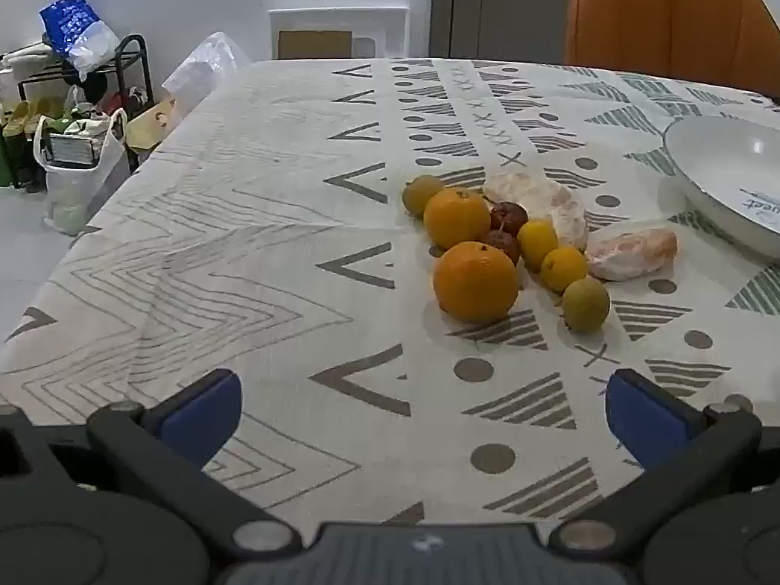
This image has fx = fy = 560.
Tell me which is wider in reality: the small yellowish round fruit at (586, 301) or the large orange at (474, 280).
large orange
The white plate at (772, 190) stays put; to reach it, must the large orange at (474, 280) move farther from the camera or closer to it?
farther
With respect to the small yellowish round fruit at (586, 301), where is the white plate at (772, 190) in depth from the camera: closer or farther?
farther
